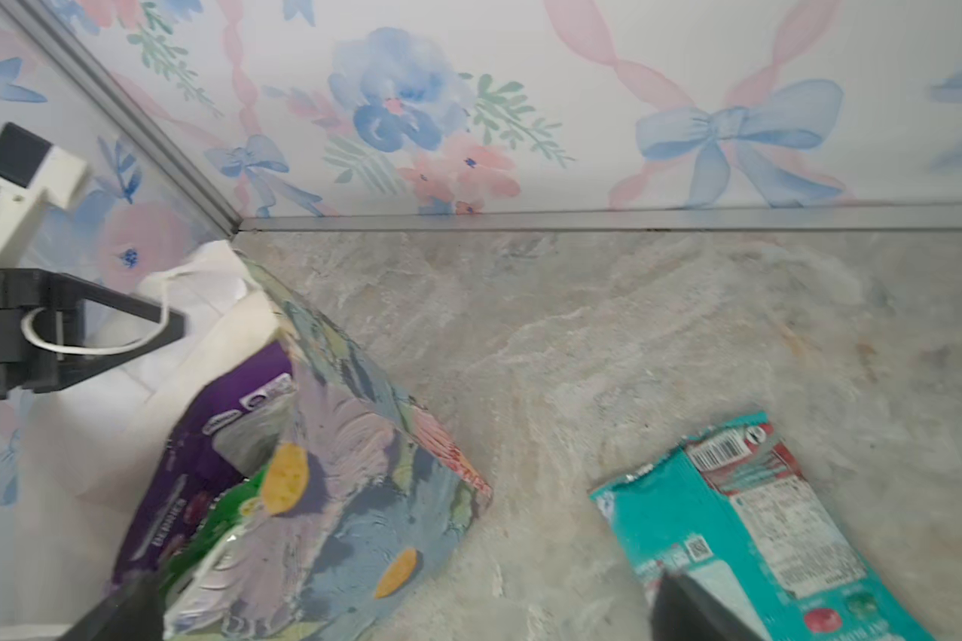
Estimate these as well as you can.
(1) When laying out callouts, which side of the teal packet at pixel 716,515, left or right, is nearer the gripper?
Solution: left
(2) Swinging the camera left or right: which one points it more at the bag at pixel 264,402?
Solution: left
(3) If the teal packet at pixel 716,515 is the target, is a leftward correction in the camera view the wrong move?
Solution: yes
